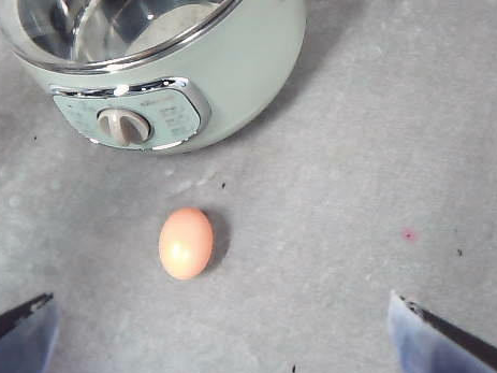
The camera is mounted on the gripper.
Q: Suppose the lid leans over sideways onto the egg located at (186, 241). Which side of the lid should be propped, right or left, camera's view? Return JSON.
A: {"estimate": "right"}
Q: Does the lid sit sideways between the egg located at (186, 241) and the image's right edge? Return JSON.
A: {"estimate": "no"}
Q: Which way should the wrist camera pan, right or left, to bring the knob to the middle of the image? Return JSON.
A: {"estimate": "left"}
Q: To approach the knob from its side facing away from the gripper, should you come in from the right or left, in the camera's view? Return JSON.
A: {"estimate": "left"}
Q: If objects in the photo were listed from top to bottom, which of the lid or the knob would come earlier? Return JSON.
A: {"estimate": "the lid"}
